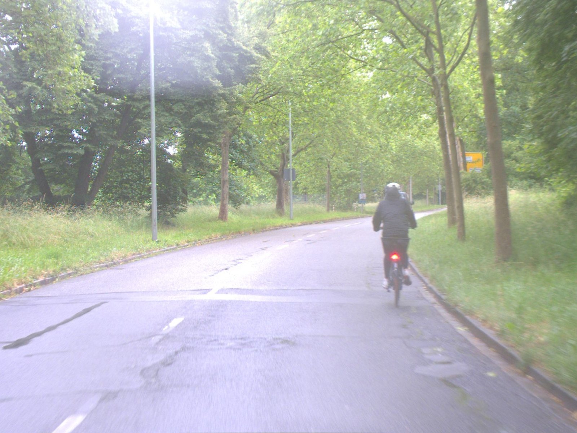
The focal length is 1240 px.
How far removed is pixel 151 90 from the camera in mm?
48904

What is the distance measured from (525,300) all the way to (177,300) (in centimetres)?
597

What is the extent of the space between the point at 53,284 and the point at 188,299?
4832 millimetres

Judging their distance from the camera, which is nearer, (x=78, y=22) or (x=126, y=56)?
(x=78, y=22)

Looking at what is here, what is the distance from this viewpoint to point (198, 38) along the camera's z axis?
48413 mm

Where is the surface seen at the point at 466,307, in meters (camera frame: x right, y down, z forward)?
(2.36, 1.20, 16.43)

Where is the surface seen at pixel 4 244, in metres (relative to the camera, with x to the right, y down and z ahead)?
(-7.23, 0.70, 31.38)

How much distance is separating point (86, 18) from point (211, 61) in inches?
601

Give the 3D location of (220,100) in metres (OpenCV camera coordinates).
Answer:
(-2.74, -4.64, 49.69)

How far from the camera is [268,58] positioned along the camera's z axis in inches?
2018

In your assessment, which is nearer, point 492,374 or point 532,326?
point 492,374

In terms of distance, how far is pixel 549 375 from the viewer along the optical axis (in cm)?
1046

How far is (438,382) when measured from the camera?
10.8 meters

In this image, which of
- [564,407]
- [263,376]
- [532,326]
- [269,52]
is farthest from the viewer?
[269,52]

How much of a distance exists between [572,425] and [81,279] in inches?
698

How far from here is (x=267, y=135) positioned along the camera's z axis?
2732 inches

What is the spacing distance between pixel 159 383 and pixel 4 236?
22745mm

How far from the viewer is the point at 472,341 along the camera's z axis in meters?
13.9

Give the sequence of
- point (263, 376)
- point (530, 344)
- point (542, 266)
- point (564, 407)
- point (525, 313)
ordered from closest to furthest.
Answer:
point (564, 407)
point (263, 376)
point (530, 344)
point (525, 313)
point (542, 266)

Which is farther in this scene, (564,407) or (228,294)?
(228,294)

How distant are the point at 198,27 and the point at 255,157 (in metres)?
26.6

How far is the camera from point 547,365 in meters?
10.7

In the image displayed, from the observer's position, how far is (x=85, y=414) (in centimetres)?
890
